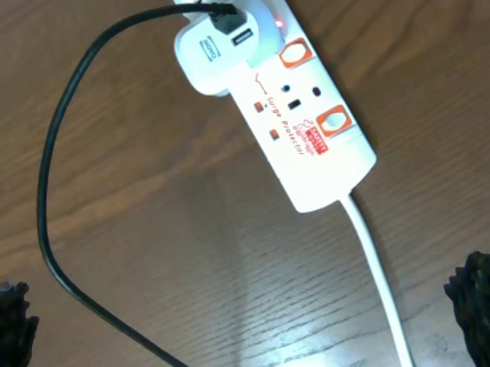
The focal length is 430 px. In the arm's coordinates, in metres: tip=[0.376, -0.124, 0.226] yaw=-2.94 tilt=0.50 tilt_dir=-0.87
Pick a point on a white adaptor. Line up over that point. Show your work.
White adaptor: at (253, 63)
Going straight down, the gripper lands at: (302, 201)
Offset right in the picture ≈ -0.029 m
Offset up in the picture ≈ 0.091 m
Picture right, in the arm's axes = (cos(yaw), sin(yaw)) = (cos(-2.94), sin(-2.94)) = (-0.980, -0.200)
Picture up, in the arm's axes = (-sin(yaw), cos(yaw)) = (0.200, -0.980)
Move = offset right · picture right + offset up · picture up = -0.029 · (-0.980, -0.200) + 0.091 · (0.200, -0.980) = (0.047, -0.083) m
Target = tip + move = (0.376, -0.124) + (0.047, -0.083) = (0.423, -0.207) m
Length of the move = √(0.047² + (-0.083)²) = 0.095 m
Lined up to begin with (within 0.02 m)? 0.095 ≥ 0.02, so no
